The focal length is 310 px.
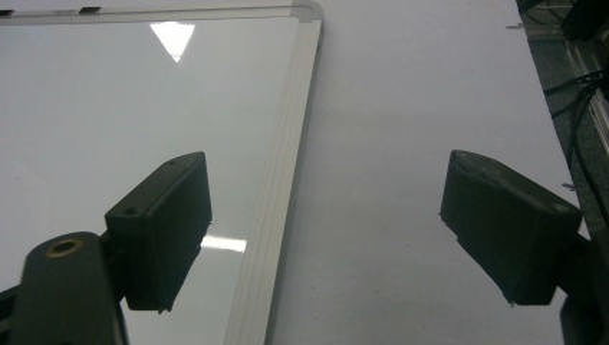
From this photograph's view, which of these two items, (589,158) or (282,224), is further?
(589,158)

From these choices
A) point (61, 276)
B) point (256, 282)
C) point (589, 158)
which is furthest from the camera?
point (589, 158)

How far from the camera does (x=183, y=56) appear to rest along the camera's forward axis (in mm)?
230

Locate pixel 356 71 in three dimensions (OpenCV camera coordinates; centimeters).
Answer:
(3.5, -6.7, 20.6)

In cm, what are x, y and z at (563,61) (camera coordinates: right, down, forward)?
(82.7, -35.4, 98.7)

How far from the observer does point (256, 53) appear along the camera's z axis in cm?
22.2

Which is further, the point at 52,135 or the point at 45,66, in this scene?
the point at 45,66

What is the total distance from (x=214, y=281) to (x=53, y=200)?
11.3 centimetres

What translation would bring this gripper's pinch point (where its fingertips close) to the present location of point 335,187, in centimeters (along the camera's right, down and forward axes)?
(0.8, 0.2, 5.2)

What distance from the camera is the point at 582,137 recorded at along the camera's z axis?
2.797 ft

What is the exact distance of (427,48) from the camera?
209mm

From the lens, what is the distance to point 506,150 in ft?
0.54

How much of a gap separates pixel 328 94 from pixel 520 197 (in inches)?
5.63

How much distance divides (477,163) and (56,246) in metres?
0.11

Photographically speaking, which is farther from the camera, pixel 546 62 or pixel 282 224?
pixel 546 62

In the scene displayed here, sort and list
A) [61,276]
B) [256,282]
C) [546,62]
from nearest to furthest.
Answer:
[61,276] < [256,282] < [546,62]

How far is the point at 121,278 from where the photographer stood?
72 millimetres

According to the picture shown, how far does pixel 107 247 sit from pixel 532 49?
4.341 ft

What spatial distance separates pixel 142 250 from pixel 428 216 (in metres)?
0.13

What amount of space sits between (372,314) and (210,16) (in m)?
0.24

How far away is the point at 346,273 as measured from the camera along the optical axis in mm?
142

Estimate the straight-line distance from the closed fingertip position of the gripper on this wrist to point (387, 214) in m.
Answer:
0.05

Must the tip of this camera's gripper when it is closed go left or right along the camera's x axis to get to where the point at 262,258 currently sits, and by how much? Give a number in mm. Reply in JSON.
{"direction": "left", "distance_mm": 28}

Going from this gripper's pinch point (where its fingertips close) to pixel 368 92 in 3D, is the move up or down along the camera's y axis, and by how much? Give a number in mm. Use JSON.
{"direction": "up", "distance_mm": 56}

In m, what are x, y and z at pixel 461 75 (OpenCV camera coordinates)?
(0.098, -0.060, 0.193)

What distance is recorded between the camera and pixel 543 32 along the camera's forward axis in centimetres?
105.7

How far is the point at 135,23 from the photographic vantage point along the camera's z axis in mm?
255
